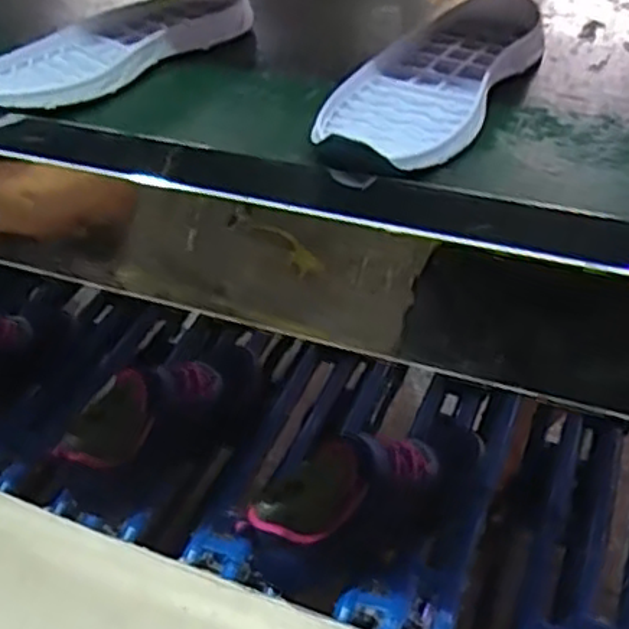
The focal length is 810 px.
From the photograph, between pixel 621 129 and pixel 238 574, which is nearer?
pixel 621 129

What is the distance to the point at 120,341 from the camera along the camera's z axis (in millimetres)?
888

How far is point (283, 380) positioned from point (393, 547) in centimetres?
22.8

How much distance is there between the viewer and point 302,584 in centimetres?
67.8

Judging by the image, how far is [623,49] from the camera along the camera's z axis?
0.593 meters

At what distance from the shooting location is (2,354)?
844 mm

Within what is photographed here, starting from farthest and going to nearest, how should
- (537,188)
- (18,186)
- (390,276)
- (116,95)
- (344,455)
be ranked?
(390,276), (18,186), (344,455), (116,95), (537,188)

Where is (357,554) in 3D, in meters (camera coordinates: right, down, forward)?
(0.036, 0.206, 0.684)

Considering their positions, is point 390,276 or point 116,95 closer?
point 116,95

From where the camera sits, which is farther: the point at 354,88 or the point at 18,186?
the point at 18,186

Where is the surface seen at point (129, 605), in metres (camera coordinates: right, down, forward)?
(-0.136, 0.214, 0.578)

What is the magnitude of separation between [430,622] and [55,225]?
2.028ft

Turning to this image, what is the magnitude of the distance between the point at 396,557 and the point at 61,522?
0.280 meters

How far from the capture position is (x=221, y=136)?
2.159 feet

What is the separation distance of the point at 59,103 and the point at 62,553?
0.336 meters

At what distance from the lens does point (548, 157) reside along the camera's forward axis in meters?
0.479

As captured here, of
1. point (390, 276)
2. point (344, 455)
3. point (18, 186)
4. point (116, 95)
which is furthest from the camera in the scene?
point (390, 276)

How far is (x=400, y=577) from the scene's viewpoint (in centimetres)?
67.2

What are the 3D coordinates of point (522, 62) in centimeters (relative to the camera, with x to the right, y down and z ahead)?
(14.0, -16.9, 56.3)

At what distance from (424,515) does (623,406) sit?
313 mm

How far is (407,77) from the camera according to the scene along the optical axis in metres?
0.544

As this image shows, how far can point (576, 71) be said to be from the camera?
567 mm

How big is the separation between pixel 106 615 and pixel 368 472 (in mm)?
229
